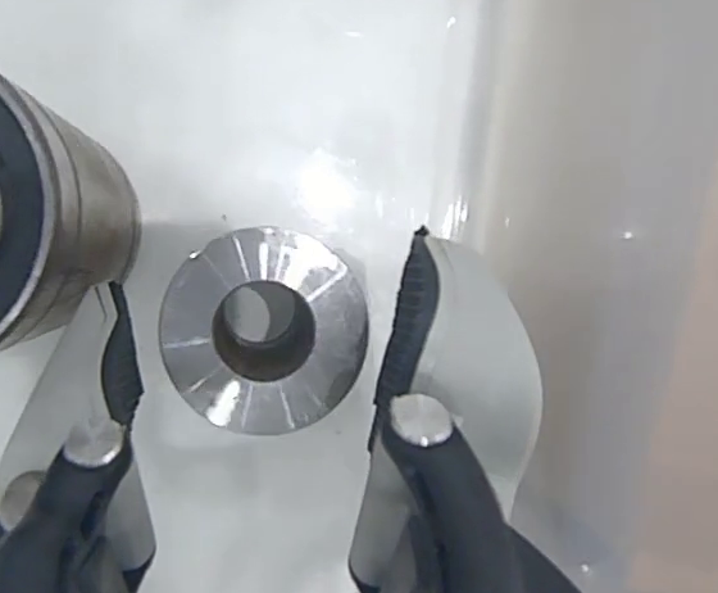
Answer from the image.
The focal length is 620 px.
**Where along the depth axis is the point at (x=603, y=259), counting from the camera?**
0.113 meters

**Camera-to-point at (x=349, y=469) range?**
0.169 meters

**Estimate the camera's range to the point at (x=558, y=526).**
0.117 meters

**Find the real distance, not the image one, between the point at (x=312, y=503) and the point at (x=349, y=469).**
0.014 meters

